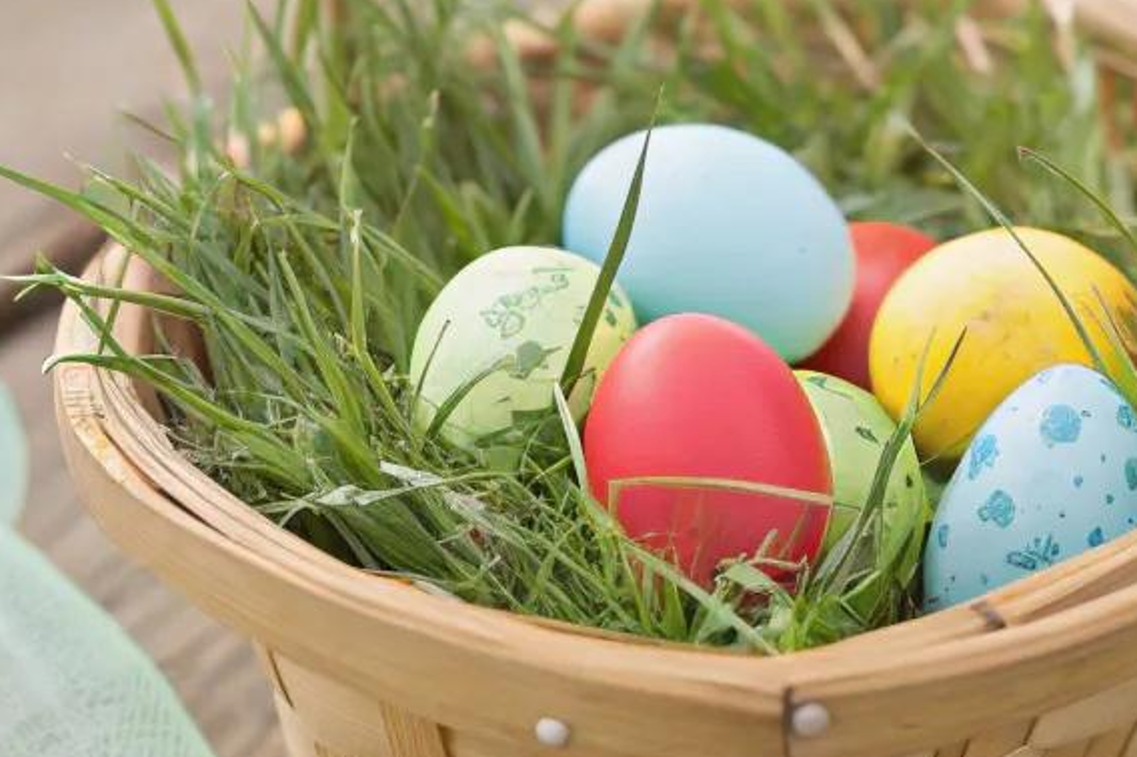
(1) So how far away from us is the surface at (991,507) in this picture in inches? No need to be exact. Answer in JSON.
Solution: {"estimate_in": 32}
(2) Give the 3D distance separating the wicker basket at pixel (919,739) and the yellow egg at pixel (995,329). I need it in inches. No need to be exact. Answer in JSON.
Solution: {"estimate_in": 5}
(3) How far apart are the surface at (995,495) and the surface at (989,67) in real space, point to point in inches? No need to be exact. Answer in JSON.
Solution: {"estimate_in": 7}
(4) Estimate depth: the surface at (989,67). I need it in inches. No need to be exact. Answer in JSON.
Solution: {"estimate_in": 37}
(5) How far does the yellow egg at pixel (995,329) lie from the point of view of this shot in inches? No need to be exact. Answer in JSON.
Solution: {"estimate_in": 33}
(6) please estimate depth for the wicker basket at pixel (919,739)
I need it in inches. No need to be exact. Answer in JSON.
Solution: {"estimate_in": 29}
